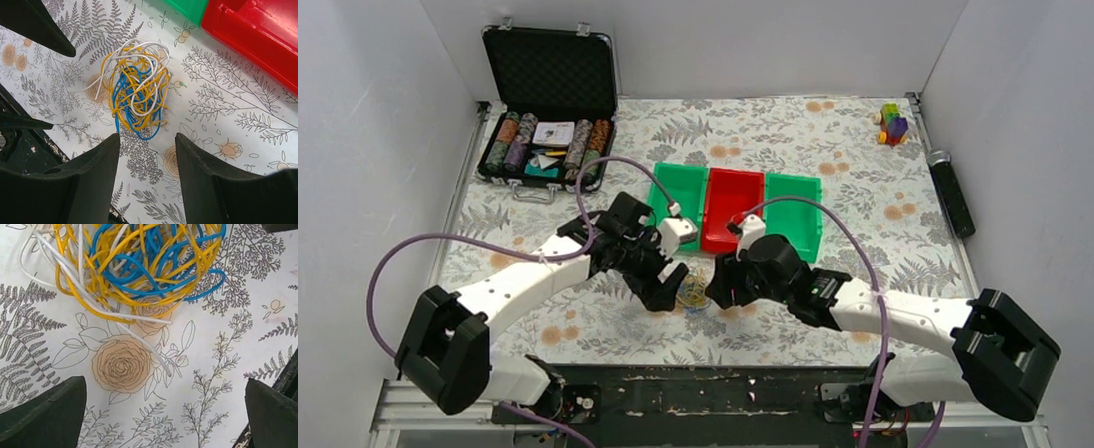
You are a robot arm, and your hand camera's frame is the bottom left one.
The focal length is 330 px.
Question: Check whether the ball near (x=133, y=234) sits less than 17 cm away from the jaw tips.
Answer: Yes

